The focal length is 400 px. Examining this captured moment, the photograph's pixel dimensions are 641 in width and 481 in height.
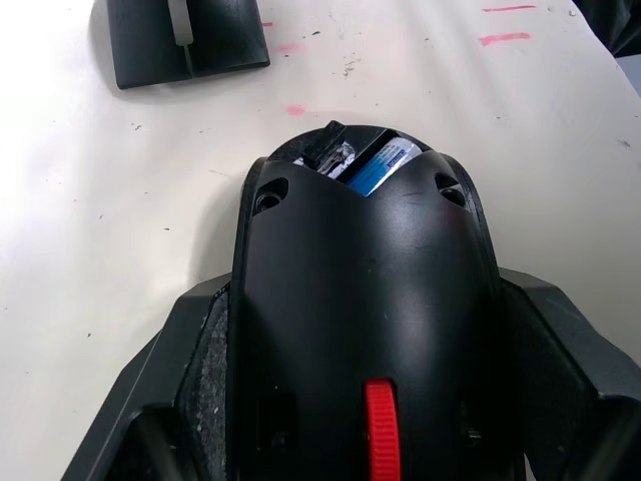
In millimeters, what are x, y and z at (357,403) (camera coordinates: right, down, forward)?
(6, 29, 69)

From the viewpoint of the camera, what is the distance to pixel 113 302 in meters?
0.10

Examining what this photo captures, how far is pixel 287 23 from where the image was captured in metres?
0.16

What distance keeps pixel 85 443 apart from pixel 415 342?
5.5 centimetres

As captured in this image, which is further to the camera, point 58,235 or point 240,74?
point 240,74

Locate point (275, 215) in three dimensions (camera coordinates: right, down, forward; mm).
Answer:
(-10, -5, 89)

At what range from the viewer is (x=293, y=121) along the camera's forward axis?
132 mm

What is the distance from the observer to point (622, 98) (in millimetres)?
142

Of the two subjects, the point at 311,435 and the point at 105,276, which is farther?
the point at 105,276

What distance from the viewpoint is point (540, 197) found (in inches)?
4.70

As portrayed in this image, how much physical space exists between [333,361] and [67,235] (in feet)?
0.28

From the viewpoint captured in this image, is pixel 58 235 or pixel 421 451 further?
pixel 58 235

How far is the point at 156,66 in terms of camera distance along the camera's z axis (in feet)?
0.45

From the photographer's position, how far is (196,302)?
2.88 inches

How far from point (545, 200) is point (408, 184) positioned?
2.13 inches

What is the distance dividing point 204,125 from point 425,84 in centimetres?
8.0

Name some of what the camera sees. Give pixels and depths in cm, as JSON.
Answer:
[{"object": "red scroll wheel", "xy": [380, 431], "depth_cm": 6.4}]

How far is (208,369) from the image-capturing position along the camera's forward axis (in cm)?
6.6
